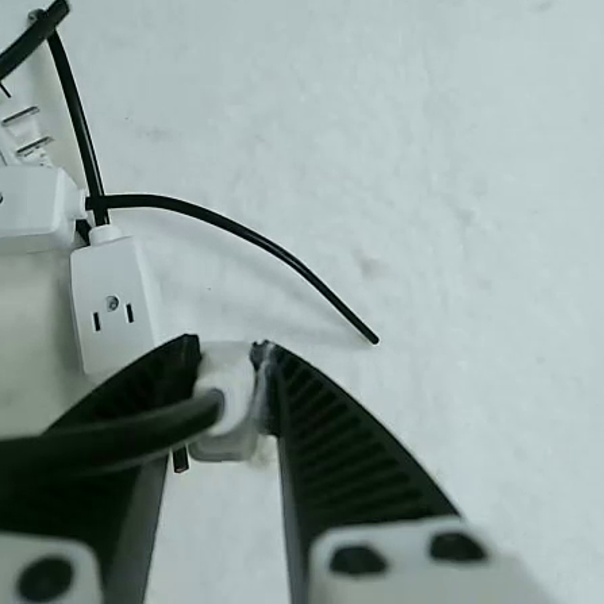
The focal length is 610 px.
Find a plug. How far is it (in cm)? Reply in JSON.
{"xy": [112, 292], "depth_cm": 21.6}
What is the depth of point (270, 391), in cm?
12.8
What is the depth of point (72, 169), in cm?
25.7
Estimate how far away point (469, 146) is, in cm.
25.9
